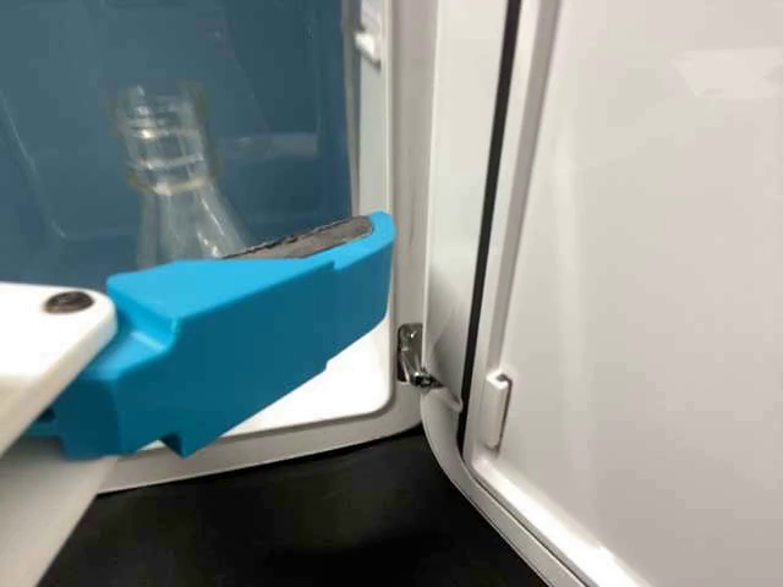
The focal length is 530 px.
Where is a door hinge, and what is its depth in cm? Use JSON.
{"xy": [411, 372], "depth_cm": 23.5}
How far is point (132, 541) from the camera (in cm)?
24.0
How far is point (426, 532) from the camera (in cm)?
24.0
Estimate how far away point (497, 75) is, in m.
0.148
